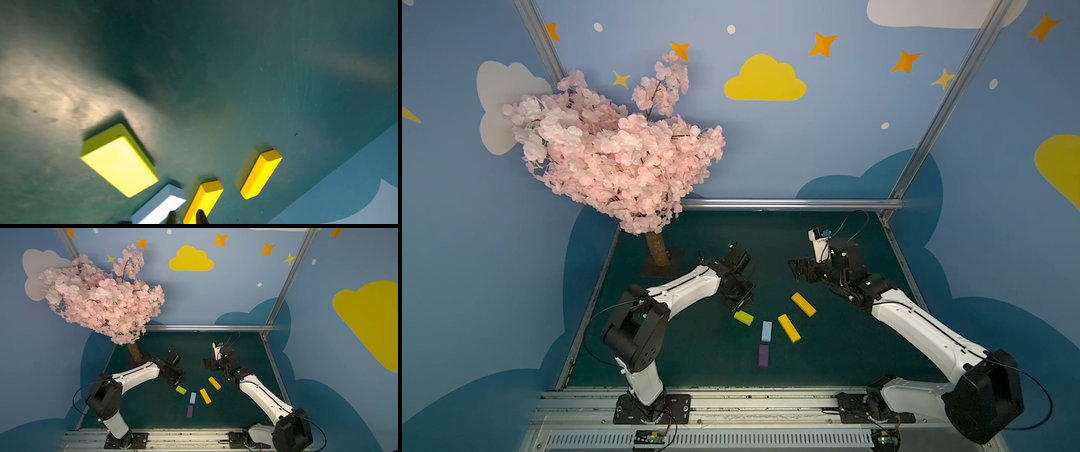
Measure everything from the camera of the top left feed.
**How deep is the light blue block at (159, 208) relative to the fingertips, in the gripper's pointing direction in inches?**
2.0in

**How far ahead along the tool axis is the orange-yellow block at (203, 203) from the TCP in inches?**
3.0in

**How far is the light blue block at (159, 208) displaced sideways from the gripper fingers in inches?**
1.2in left

